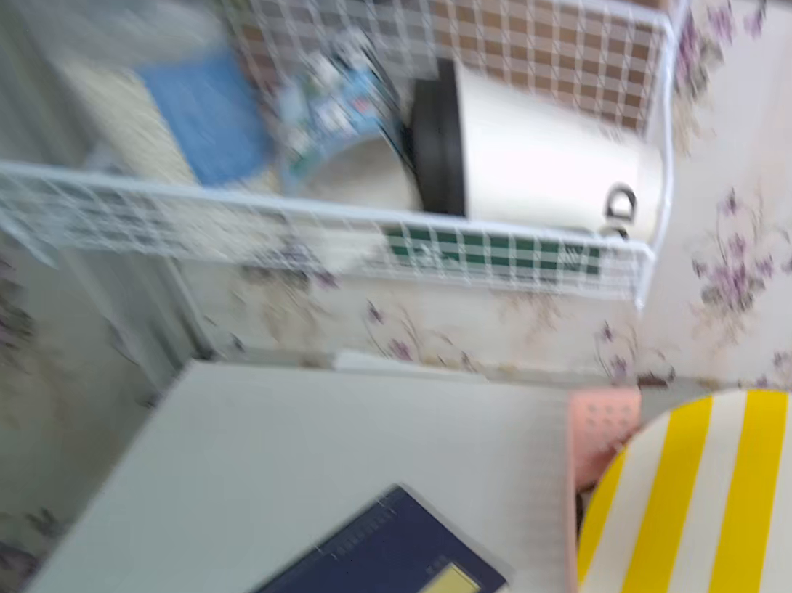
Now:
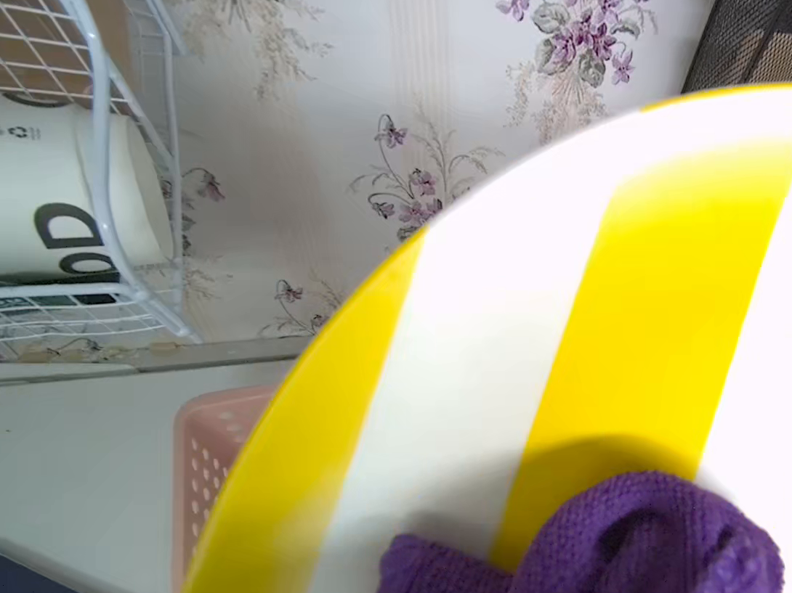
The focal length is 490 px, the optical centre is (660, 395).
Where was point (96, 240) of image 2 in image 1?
[630, 218]
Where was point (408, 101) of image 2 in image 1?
[752, 177]
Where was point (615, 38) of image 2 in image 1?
out of view
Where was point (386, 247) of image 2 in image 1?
[689, 302]
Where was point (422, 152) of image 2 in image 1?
[746, 221]
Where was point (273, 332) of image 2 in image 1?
[580, 367]
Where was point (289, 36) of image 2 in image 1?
[690, 126]
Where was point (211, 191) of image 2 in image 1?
hidden
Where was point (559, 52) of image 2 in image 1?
out of view
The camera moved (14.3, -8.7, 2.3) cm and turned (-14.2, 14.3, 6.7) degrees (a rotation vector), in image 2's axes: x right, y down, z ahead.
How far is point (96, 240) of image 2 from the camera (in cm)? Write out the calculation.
In image 1: (630, 218)
Lens distortion: small, but non-square pixels can throw off triangulation
Depth by eye: about 20.7 cm
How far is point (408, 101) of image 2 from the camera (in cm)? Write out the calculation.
In image 1: (752, 177)
Lens distortion: small, but non-square pixels can throw off triangulation
Depth by eye: about 37.6 cm
